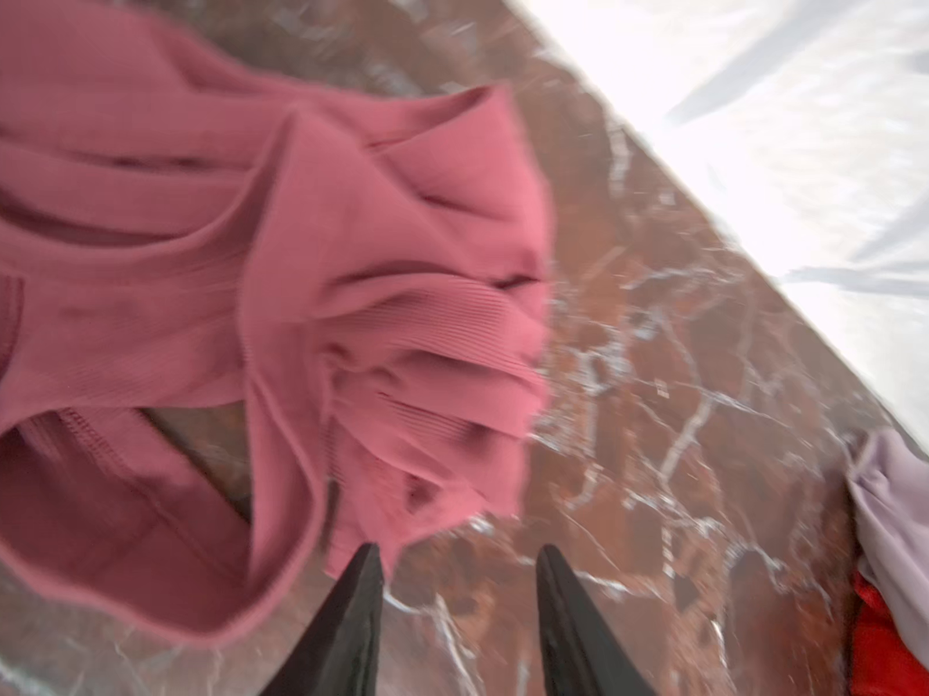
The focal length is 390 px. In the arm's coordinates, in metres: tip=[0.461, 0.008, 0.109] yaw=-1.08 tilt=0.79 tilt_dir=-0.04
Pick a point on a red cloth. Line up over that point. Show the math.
Red cloth: pixel (886, 673)
Spot straight below the gripper: (375, 511)
Gap right in the image: about 0.412 m
Gap up in the image: about -0.151 m
Image right, in the arm's axes = (cos(yaw), sin(yaw)) = (cos(-1.08), sin(-1.08)) = (0.471, -0.882)
Image up, in the arm's axes = (-sin(yaw), cos(yaw)) = (0.882, 0.471)
Move = gap right * image right + gap up * image up = 0.412 * (0.471, -0.882) + (-0.151) * (0.882, 0.471) = (0.061, -0.435) m
Target = tip + move = (0.461, 0.008) + (0.061, -0.435) = (0.522, -0.427) m
Length of the move = sqrt(0.061^2 + (-0.435)^2) = 0.439 m
Lined up to begin with (within 0.02 m)? 0.439 >= 0.02, so no
